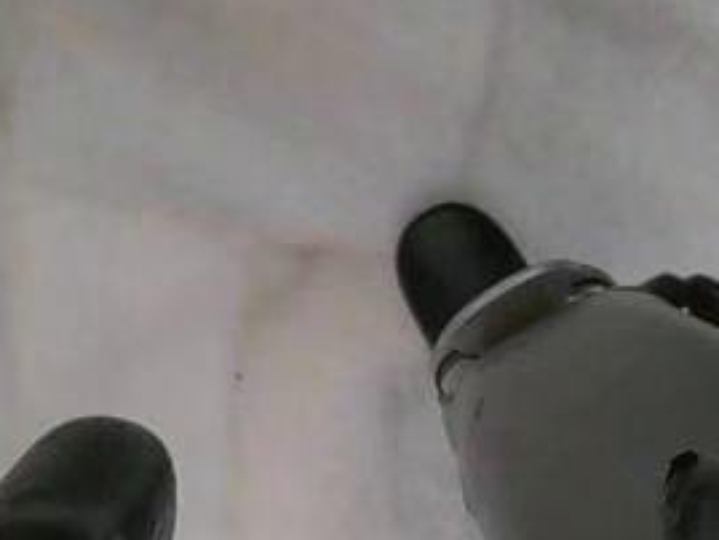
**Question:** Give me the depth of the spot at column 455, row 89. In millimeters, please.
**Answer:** about 624 mm

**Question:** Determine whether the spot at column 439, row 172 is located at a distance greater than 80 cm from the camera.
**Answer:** no

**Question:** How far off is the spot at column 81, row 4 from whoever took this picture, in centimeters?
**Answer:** about 63.2 cm

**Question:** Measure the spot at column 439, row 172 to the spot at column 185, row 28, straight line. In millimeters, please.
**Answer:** about 167 mm

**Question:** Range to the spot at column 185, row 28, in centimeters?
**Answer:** about 62.9 cm

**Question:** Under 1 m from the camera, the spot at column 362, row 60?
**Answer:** yes

